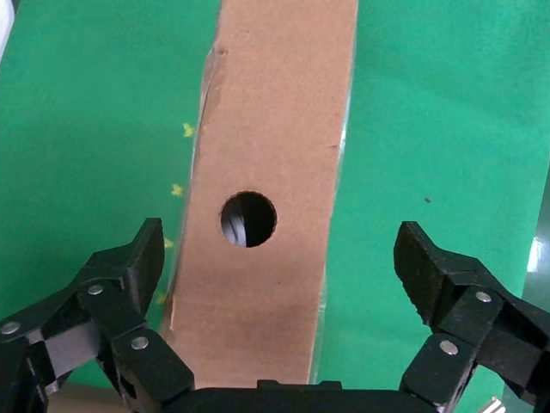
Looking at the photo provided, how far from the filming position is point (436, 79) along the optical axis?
433mm

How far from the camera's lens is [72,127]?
13.71 inches

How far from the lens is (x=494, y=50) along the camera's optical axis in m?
0.452

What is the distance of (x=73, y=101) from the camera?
1.145ft

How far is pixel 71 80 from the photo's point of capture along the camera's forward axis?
35.0 centimetres

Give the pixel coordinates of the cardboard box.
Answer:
(271,181)

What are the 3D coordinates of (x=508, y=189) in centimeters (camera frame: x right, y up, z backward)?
(27.0, 1.9, -44.4)

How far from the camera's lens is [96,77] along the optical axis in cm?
35.4

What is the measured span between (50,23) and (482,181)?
485 millimetres

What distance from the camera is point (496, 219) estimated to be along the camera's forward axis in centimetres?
43.9

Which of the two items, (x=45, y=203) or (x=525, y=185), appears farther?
(x=525, y=185)

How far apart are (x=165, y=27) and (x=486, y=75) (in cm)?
36.5

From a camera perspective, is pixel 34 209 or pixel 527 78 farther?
pixel 527 78

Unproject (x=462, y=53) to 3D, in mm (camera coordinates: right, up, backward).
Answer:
(217, 177, -443)

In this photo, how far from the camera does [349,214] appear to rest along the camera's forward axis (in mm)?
407

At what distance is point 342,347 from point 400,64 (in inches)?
12.45

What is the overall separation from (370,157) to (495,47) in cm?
20.9
